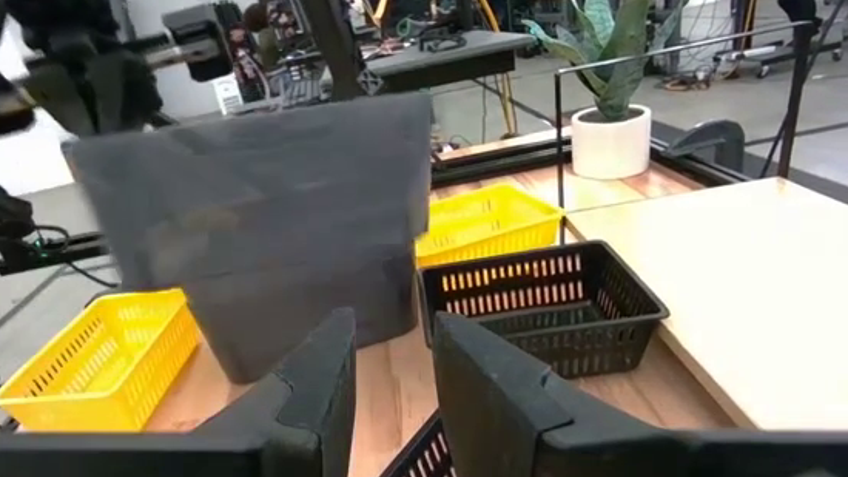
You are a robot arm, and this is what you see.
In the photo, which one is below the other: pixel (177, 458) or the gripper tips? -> pixel (177, 458)
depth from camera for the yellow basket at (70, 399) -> 0.362 metres
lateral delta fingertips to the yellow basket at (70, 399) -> 0.219 metres to the left
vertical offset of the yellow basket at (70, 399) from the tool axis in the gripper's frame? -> 0.181 metres down
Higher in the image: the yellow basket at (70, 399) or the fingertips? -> the fingertips
